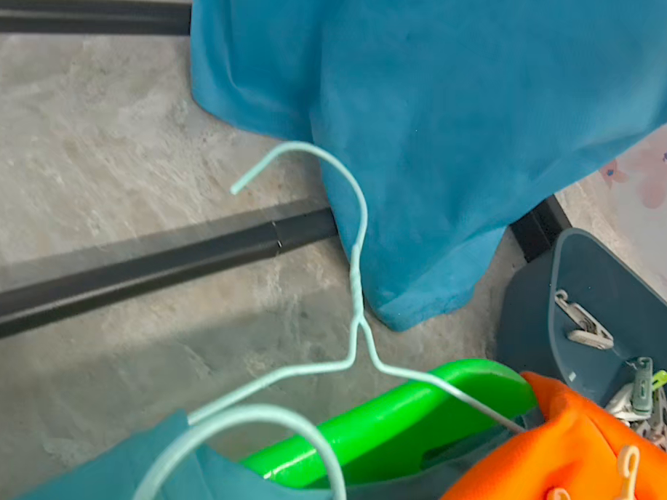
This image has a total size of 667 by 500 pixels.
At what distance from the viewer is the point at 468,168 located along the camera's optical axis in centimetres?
26.9

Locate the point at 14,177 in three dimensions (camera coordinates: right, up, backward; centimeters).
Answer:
(-17.4, 3.6, -27.0)

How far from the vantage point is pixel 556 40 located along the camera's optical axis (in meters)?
0.228

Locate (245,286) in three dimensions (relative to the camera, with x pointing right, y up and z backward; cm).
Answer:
(-5.7, -2.4, -31.1)

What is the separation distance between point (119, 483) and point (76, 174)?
203 millimetres

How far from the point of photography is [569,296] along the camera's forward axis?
0.475 metres

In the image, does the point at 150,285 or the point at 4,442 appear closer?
the point at 4,442

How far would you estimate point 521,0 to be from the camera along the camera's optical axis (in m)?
0.233

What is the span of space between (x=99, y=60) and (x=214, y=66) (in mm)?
74

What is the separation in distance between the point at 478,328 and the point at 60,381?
309mm

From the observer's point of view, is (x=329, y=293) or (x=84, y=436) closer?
(x=84, y=436)

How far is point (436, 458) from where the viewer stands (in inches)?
9.77

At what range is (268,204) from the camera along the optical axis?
0.350m

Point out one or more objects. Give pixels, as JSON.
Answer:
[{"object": "pale mint hanger", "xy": [170, 460]}]

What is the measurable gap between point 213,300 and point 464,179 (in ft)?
0.526

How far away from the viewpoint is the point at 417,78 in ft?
0.923

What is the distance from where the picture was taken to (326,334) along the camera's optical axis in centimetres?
32.7

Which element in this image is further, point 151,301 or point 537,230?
point 537,230
